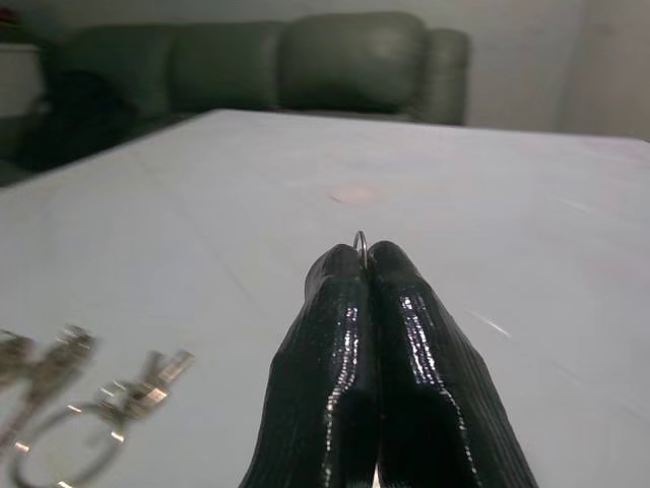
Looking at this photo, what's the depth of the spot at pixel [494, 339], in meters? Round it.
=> 0.23 meters or so.
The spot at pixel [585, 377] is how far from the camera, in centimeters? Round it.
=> 20 centimeters from the camera.
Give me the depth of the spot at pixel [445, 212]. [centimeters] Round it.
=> 38 centimeters from the camera.
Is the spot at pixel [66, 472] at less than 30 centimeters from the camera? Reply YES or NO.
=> YES.
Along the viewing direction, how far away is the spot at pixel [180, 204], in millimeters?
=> 409 millimeters, roughly.
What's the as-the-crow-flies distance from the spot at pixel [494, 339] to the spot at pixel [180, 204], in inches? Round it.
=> Around 12 inches, point to point.
